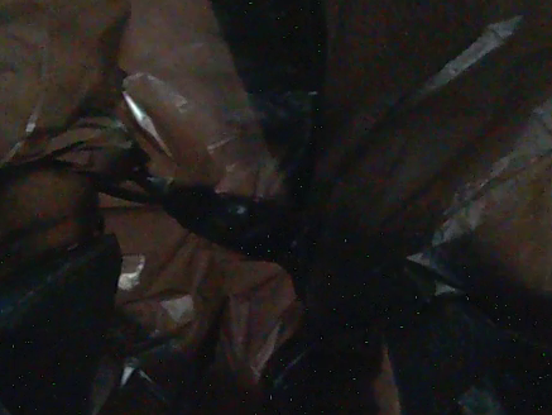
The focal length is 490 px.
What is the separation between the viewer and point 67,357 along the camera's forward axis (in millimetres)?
108

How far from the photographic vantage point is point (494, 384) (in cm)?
7.8

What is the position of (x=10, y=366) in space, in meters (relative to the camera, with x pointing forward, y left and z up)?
(0.082, 0.045, -0.027)

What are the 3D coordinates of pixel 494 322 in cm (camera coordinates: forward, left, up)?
(8.4, -3.6, -1.9)

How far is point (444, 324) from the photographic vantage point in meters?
0.10

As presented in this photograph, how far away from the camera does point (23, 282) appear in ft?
0.32

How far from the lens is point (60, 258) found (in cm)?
11.6

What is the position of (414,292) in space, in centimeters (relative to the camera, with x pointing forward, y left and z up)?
(11.2, -3.1, -1.9)

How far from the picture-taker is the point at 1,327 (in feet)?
0.26

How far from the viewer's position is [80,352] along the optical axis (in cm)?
11.5

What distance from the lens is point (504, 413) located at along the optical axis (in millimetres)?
75

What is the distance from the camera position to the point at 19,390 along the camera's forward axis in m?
0.09

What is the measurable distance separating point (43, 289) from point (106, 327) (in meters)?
0.04

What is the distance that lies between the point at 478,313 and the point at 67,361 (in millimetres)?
85
